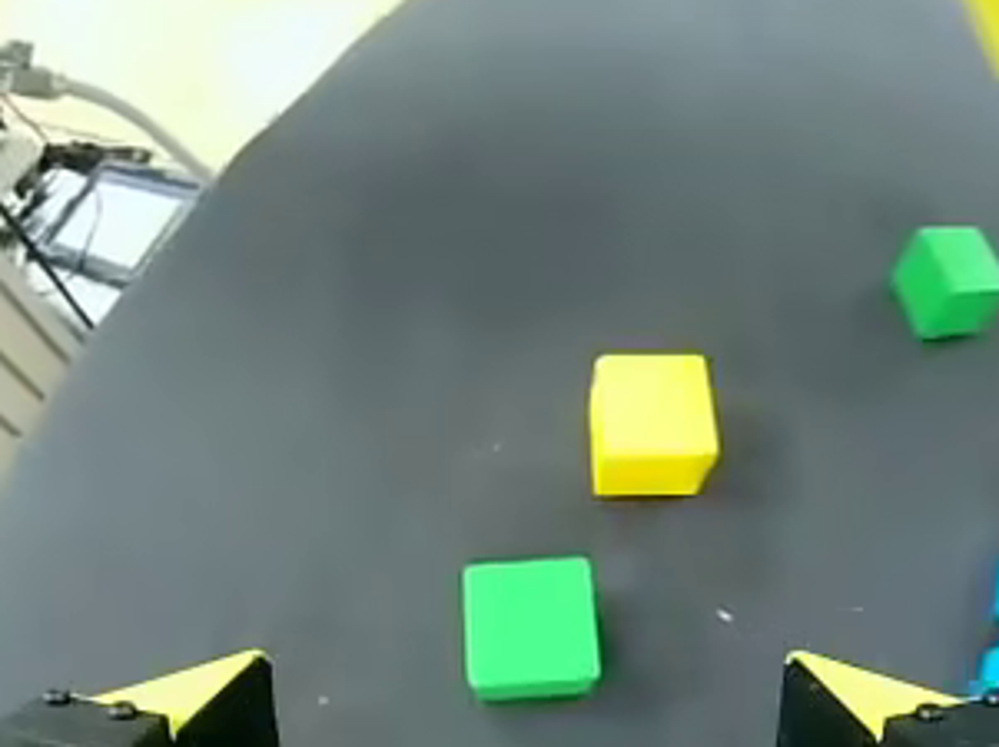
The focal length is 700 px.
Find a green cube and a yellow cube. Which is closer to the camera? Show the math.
Green cube: pixel (526, 609), depth ~ 15.8 cm
Yellow cube: pixel (652, 400), depth ~ 18.5 cm
Depths: 15.8 < 18.5
Answer: green cube
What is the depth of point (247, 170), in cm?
26.8
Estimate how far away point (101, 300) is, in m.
0.747
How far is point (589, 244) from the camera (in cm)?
24.9
